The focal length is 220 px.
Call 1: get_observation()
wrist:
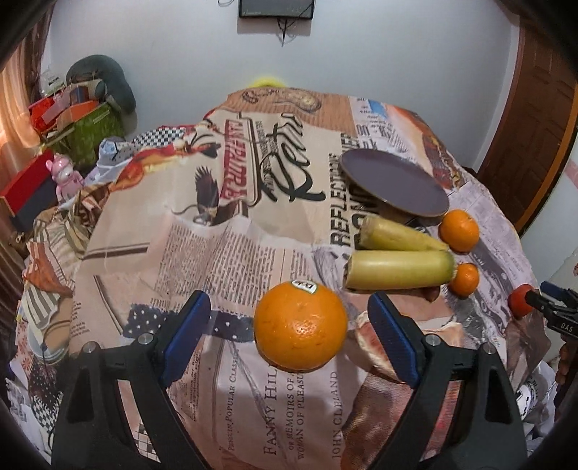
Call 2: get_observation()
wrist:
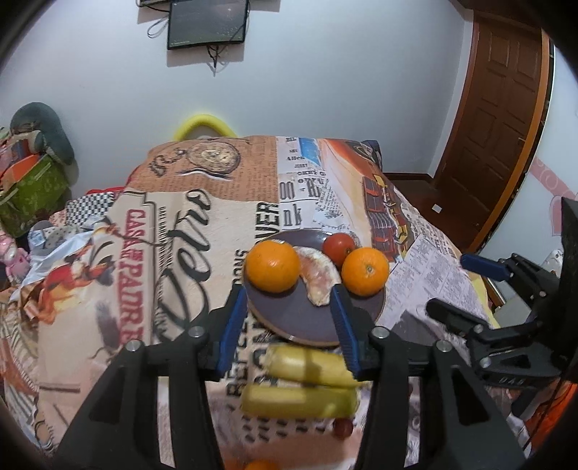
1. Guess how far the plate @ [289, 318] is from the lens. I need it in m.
About 0.247 metres
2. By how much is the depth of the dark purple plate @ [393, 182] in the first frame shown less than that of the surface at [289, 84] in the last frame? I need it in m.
0.743 metres
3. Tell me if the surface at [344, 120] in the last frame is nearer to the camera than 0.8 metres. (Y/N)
N
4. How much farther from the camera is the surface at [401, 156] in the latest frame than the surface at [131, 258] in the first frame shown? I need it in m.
1.499 metres
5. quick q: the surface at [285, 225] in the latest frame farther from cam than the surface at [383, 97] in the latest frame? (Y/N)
N
